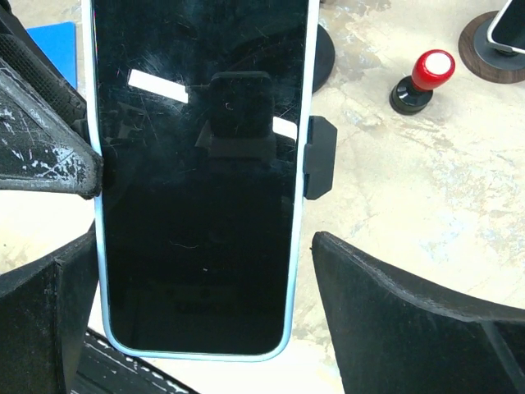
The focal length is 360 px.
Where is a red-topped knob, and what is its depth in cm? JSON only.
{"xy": [435, 66], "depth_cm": 34.4}
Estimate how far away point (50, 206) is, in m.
0.444
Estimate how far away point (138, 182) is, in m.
0.124
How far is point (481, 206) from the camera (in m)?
0.383
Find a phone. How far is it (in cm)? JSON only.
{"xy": [200, 65], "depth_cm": 11.4}
